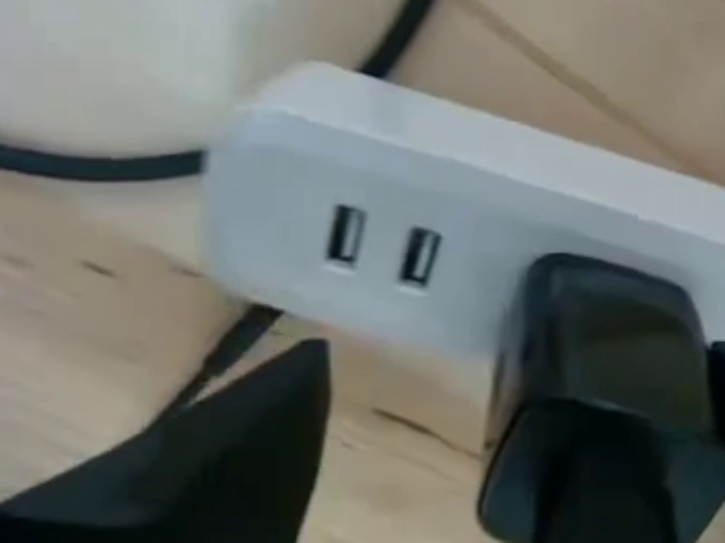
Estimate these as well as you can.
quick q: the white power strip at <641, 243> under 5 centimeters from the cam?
no
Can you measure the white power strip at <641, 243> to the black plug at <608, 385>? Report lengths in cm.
3.5 centimeters
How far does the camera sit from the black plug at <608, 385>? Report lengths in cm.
8.2 centimeters
